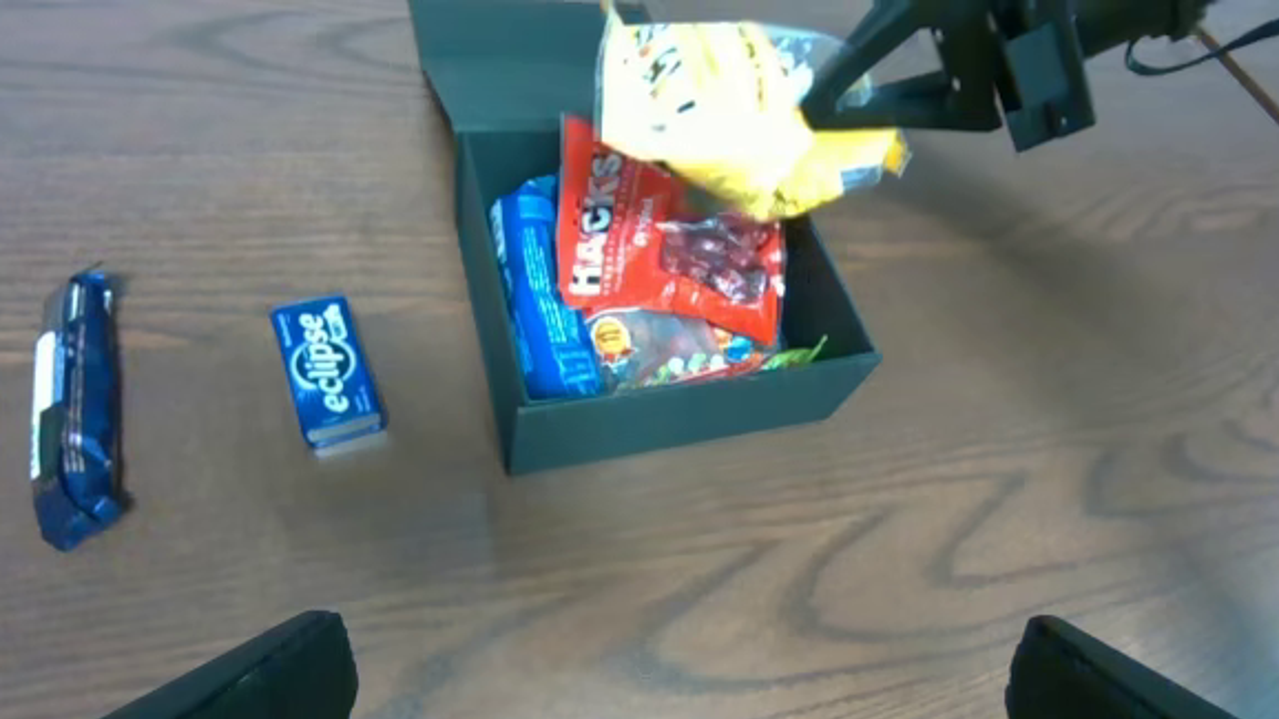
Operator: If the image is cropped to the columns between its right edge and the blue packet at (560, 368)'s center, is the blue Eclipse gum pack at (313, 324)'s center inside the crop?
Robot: no
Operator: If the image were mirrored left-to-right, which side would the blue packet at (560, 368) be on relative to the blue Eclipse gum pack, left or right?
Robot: left
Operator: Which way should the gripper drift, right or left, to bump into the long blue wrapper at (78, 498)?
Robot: left
